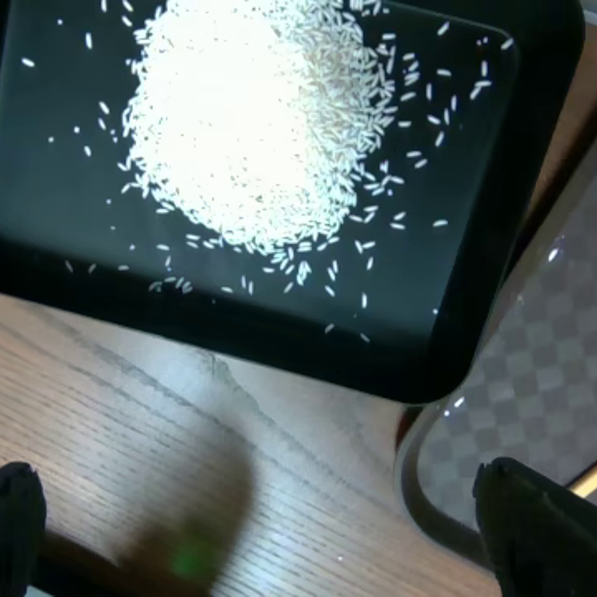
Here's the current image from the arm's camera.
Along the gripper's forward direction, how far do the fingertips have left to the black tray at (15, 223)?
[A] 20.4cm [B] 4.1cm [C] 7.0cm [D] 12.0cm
[A]
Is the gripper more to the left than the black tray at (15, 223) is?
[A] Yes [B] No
[B]
